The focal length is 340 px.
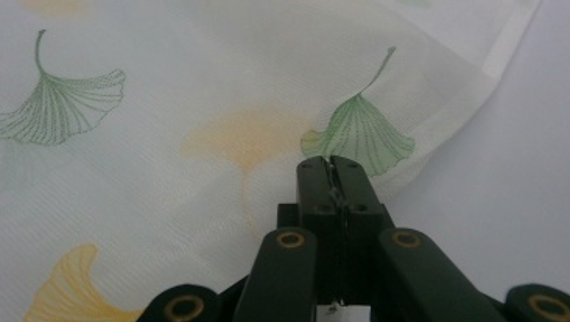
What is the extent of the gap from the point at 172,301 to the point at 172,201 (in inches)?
3.60

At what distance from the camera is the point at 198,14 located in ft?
0.651

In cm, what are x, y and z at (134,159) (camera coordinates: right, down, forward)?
(-7.1, -0.1, 16.3)

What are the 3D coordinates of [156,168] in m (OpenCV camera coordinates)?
(-0.059, 0.004, 0.159)

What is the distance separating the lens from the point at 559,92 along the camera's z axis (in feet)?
0.622

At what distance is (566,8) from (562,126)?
0.104 metres

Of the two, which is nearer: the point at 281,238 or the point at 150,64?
the point at 281,238

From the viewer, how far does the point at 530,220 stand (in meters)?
0.153

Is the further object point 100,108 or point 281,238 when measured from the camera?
point 100,108

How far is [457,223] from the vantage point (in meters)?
0.151

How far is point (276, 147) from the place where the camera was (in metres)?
0.165

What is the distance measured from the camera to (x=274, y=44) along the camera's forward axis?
0.624 feet

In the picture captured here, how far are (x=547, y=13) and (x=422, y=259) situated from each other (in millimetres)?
246

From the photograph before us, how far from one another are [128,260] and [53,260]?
0.082 feet

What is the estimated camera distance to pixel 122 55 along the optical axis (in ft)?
0.625

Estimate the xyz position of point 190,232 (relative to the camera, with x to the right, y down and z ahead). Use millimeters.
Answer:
(-37, 28, 133)

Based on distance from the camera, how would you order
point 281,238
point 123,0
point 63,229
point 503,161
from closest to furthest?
point 281,238, point 63,229, point 503,161, point 123,0

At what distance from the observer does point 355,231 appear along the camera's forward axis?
0.258 feet

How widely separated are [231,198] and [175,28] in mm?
112

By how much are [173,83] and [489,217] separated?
17.0cm

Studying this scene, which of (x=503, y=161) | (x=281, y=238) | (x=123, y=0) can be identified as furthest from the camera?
(x=123, y=0)

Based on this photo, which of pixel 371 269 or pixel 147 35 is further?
pixel 147 35

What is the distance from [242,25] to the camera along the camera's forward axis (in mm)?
194
